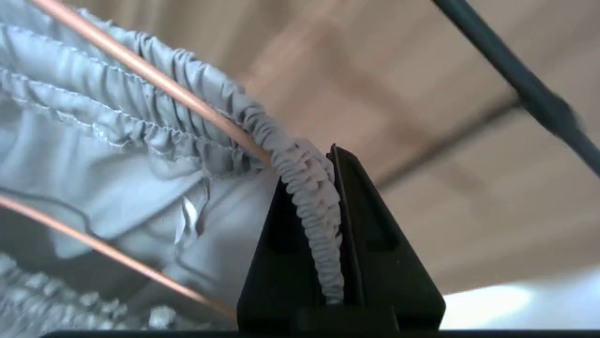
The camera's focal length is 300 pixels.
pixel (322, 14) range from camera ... 23.0 inches.
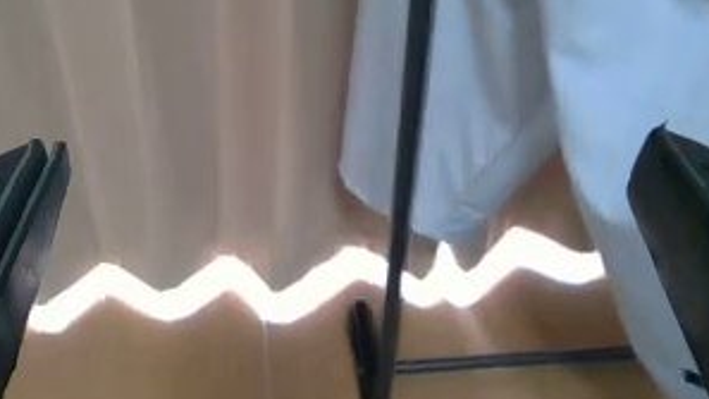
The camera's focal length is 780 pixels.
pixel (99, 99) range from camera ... 33.9 inches.
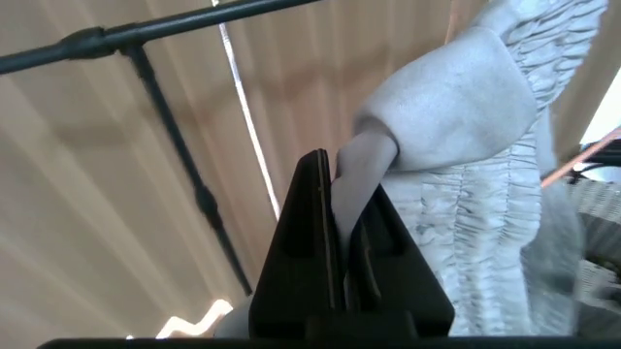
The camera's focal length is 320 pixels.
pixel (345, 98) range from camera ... 30.7 inches.
